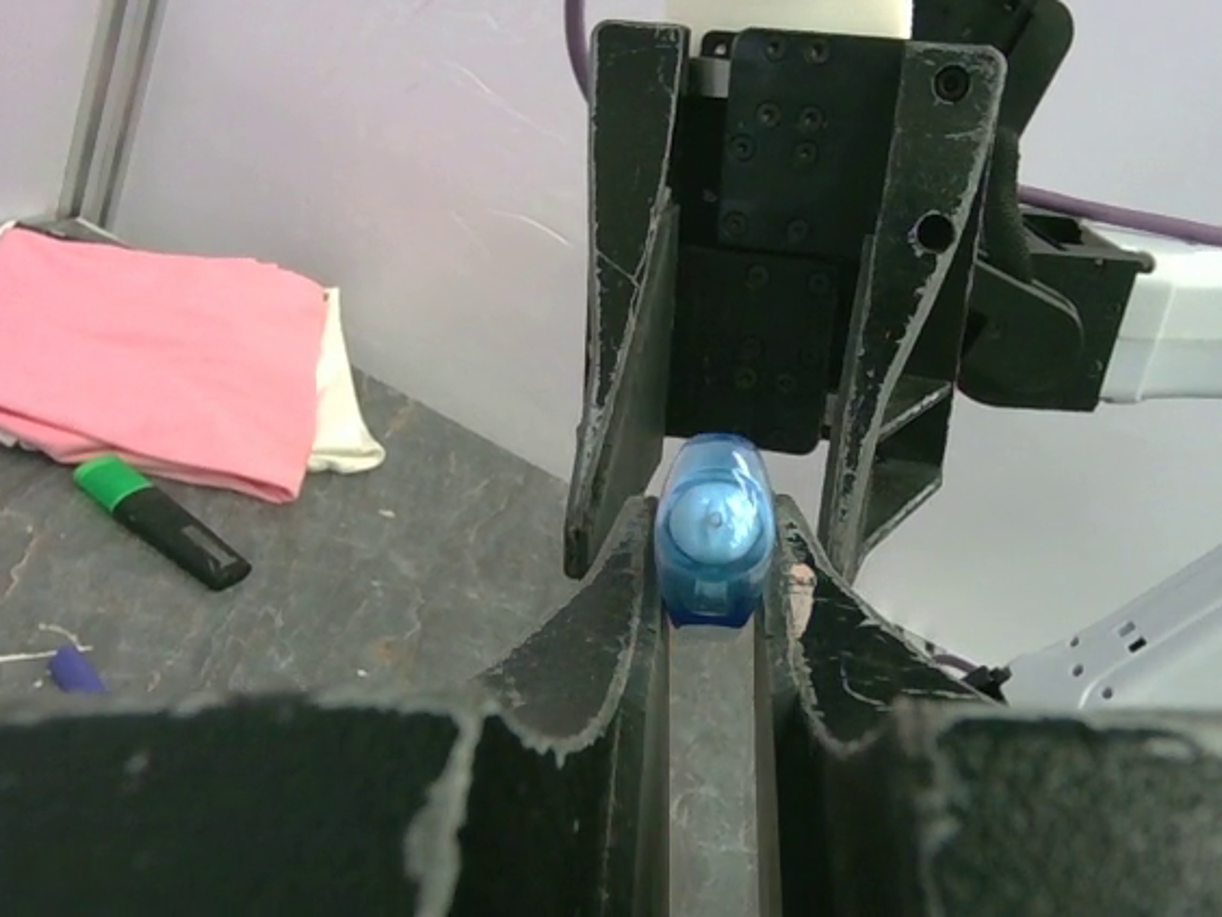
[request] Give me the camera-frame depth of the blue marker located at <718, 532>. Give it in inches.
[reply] ~4.2 inches
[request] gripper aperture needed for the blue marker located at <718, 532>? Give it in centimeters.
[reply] ~1.4 centimeters
